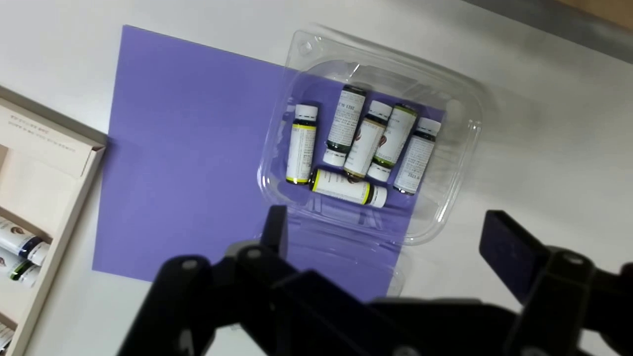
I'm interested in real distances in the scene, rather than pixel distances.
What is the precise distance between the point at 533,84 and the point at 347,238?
255 mm

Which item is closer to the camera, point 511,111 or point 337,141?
point 337,141

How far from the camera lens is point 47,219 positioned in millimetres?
381

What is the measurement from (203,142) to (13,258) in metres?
0.227

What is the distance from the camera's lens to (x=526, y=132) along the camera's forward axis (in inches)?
15.38

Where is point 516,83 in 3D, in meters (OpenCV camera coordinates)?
(0.206, -0.101, 0.379)

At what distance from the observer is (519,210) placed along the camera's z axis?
1.341 ft

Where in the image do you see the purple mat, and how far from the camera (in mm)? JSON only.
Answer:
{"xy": [183, 148], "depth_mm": 376}

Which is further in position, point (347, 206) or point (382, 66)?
point (347, 206)

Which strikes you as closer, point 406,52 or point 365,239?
point 406,52

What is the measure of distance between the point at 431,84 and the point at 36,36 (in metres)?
0.389

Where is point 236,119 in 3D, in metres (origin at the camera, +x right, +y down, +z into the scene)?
(-0.085, -0.062, 0.372)

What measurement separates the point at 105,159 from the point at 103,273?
0.420ft

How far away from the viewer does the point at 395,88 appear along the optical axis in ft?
1.223

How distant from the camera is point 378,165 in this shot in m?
0.366

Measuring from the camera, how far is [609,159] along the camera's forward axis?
0.402m

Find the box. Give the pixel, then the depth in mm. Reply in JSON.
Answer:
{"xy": [454, 190], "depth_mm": 399}

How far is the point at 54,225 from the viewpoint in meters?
0.383

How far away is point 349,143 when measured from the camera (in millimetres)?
360
